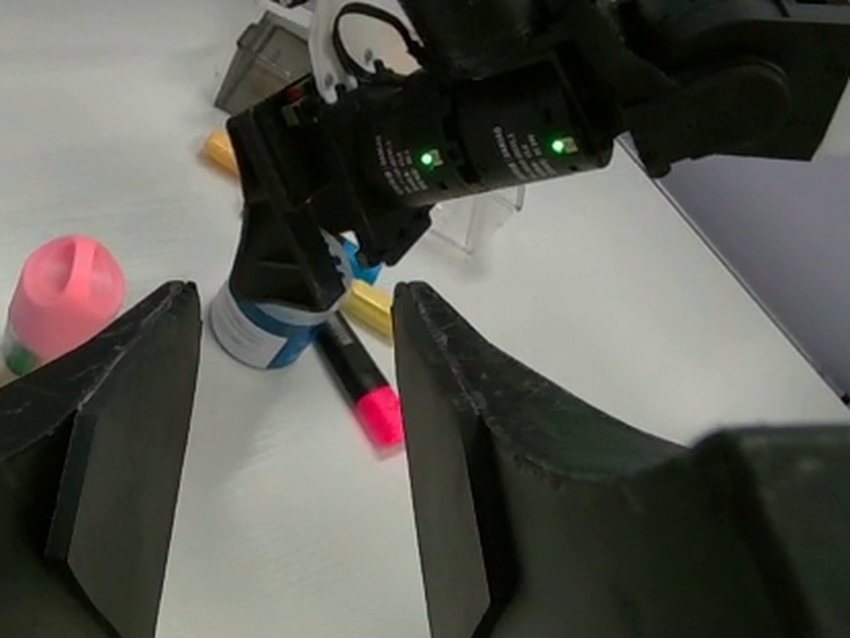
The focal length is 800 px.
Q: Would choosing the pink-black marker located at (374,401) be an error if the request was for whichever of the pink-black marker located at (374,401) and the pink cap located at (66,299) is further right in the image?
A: no
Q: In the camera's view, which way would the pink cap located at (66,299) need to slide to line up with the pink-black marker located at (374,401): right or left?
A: right
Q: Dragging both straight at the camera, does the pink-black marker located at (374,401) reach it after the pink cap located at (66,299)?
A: yes
